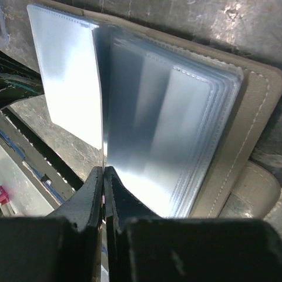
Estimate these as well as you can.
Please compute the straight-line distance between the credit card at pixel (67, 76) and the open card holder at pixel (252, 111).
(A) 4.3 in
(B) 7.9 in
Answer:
A
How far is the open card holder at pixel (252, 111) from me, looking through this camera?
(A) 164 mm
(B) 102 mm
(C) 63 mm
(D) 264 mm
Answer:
B
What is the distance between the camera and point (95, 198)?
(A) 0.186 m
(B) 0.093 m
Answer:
B
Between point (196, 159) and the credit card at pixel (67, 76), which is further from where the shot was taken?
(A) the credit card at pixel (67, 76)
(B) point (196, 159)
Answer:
A
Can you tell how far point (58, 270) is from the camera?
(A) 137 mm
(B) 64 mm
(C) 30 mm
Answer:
C
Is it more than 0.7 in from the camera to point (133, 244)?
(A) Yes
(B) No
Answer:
A
